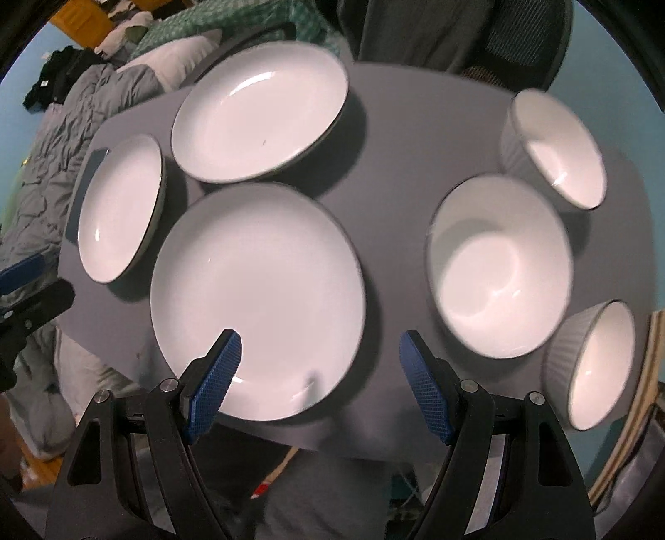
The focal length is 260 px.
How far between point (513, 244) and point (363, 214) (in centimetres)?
13.2

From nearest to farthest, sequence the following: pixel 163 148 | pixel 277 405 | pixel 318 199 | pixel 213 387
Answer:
pixel 213 387 → pixel 277 405 → pixel 318 199 → pixel 163 148

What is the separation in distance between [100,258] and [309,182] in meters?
0.260

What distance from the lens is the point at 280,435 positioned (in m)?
0.191

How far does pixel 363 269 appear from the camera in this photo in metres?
0.193

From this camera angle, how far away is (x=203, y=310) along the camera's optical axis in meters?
0.207

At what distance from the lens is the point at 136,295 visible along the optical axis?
0.226m

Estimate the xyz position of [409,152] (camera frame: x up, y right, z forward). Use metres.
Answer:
(0.100, 0.075, 0.195)

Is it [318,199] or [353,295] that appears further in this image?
[318,199]

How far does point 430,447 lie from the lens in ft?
0.558

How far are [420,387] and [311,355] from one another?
0.364 ft

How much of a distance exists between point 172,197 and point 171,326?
0.427 ft

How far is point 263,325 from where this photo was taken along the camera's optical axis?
19.6cm

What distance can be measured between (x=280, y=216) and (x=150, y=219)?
0.414ft

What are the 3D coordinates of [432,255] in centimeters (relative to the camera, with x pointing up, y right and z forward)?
(1.1, 8.4, 18.3)

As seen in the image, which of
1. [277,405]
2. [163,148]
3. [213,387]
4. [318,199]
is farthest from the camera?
[163,148]

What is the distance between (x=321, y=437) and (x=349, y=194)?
8.02 inches

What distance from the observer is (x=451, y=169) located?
0.188 m

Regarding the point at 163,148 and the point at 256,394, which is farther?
the point at 163,148

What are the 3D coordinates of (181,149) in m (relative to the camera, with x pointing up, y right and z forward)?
(0.116, -0.134, 0.201)

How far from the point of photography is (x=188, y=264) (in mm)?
207

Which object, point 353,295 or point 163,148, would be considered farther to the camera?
point 163,148

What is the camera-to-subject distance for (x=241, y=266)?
0.203 meters
